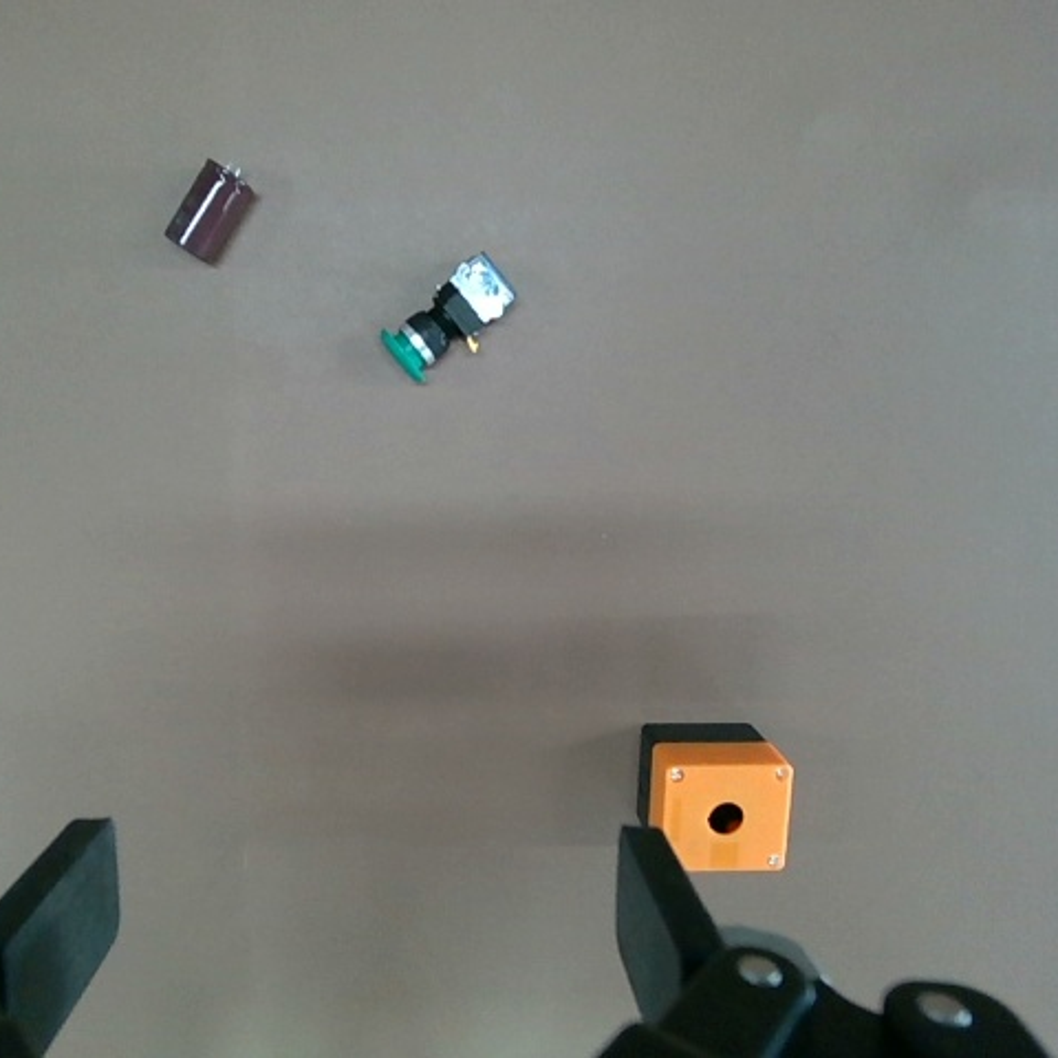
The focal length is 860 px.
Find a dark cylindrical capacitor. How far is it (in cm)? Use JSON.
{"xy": [217, 203], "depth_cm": 48.8}
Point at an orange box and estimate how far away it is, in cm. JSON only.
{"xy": [717, 783], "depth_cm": 51.5}
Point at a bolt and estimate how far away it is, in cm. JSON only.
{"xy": [942, 1008], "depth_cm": 9.5}
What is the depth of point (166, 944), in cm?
60.3
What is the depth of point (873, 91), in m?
0.496
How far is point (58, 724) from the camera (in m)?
0.572
